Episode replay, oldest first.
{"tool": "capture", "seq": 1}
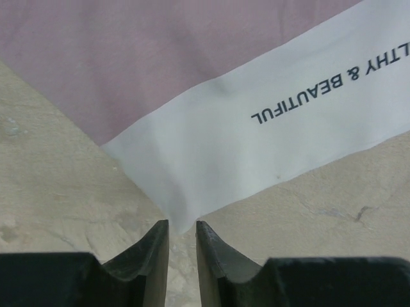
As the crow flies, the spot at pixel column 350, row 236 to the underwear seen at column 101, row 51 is 19.4 cm.
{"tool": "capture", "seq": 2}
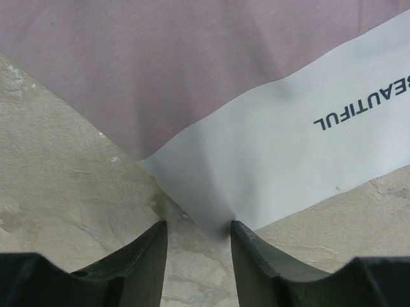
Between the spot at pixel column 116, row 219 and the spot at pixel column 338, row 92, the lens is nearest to the spot at pixel column 338, row 92.
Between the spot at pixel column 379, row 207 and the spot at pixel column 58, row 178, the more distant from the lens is the spot at pixel column 379, row 207.
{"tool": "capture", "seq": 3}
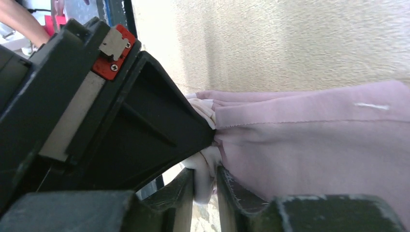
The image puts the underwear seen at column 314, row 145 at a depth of 9.1 cm.
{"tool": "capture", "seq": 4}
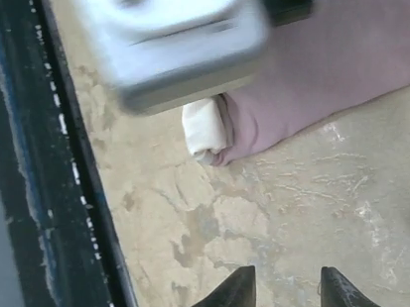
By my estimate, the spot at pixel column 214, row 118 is 25.3 cm from the camera.
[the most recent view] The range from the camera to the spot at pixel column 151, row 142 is 32.2 cm.
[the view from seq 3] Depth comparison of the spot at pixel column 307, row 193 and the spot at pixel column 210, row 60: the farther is the spot at pixel column 210, row 60.
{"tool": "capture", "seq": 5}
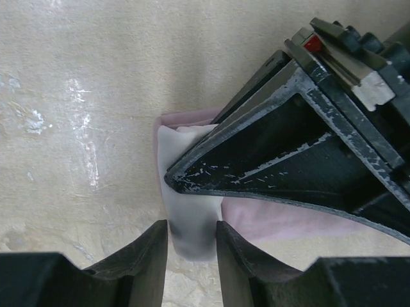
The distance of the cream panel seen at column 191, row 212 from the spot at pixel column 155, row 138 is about 4.5 cm.
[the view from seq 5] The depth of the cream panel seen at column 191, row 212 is 14.6 cm.
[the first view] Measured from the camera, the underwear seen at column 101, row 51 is 13.4 cm away.
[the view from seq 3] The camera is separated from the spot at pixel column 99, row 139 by 7.4 cm.
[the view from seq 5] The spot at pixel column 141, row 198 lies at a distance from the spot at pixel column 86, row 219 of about 3.5 cm.
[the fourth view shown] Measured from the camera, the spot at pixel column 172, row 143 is 30.8 cm away.
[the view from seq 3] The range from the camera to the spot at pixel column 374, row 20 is 7.0 cm.
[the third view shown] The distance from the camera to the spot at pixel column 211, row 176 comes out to 14.1 cm.
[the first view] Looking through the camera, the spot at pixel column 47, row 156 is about 15.3 cm away.
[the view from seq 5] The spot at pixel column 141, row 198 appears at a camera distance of 16.3 cm.
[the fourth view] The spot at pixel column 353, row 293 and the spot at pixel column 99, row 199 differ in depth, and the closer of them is the spot at pixel column 353, row 293.
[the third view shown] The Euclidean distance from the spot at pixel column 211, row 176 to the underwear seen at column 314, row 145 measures 7.2 cm.
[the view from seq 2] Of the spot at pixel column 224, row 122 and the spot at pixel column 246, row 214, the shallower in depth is the spot at pixel column 224, row 122.
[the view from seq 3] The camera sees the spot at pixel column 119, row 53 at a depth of 7.1 cm.
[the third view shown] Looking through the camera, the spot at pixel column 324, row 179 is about 9.1 cm away.
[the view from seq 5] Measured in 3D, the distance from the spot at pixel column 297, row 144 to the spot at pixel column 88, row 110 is 10.6 cm.
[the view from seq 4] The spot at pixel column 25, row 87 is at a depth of 43.0 cm.
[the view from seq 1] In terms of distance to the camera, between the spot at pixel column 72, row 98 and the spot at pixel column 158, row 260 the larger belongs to the spot at pixel column 72, row 98.
